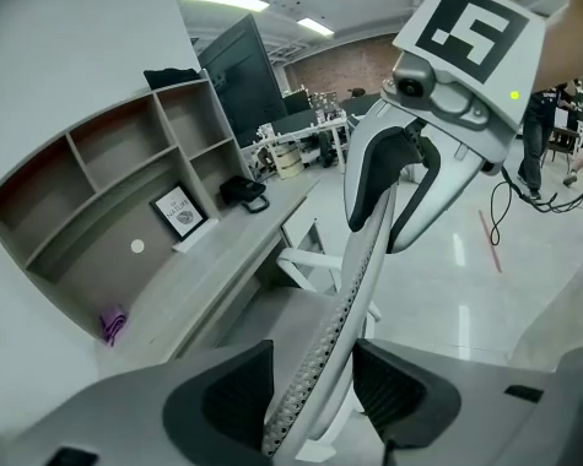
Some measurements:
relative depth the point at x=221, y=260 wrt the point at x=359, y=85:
-3.6 m.
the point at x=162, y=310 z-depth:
0.4 m.
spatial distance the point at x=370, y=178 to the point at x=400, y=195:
2.0 m.
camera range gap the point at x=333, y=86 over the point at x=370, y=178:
4.3 m.
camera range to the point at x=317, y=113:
2.4 m.
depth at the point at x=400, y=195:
1.8 m.
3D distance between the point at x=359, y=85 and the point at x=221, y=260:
5.8 m.
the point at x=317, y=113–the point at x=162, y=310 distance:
2.9 m.
